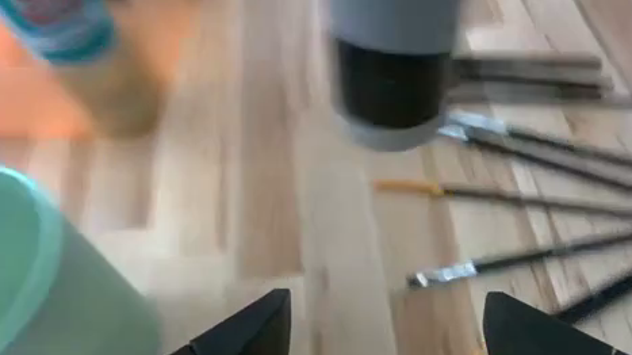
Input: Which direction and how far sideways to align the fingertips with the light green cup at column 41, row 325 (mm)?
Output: left: 111
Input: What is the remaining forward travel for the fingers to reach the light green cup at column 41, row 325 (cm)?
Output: 2.5
